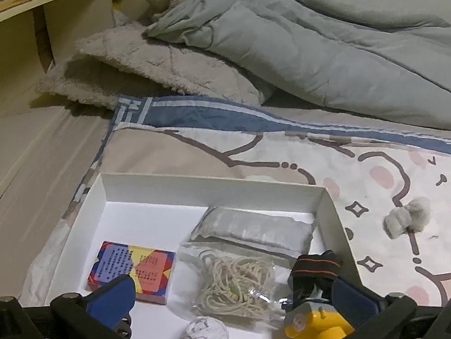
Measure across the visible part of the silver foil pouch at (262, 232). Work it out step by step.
Actual size ≈ 14.2 cm
Edge pixels: (199, 221), (310, 241)
Size in the image = sqrt((310 - 199)^2 + (241 - 221)^2) = 113 px
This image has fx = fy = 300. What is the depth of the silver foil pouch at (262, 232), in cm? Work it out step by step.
Depth = focal length * actual size / size in the image = 300 * 14.2 / 113 = 37.7 cm
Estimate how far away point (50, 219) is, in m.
0.393
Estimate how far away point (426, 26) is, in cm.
80.0
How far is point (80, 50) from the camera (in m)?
0.487
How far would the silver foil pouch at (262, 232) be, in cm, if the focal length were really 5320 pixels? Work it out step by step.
Depth = focal length * actual size / size in the image = 5320 * 14.2 / 113 = 668.5 cm
